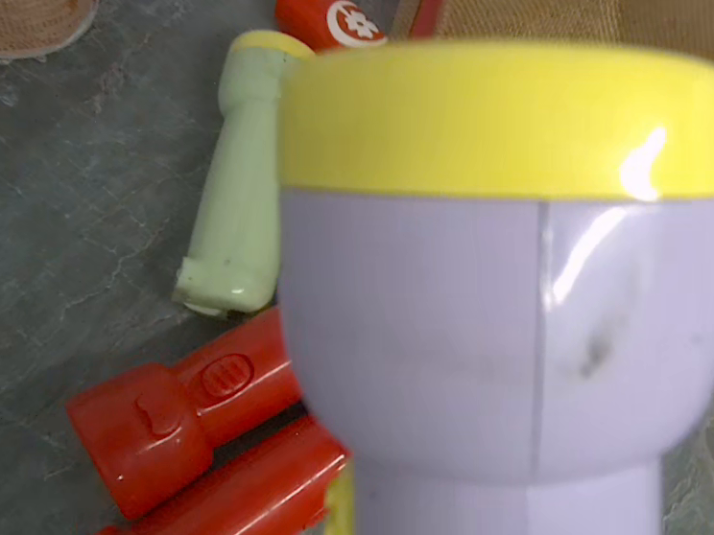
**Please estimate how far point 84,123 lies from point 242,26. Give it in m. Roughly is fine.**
Around 0.09 m

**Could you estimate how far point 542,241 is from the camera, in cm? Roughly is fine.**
Around 5 cm

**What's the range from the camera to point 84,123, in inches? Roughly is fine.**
Around 13 in

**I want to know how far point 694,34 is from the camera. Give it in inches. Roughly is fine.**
Around 12 in

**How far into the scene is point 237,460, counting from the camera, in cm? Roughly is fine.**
Around 25 cm

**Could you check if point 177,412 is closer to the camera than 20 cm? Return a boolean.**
False

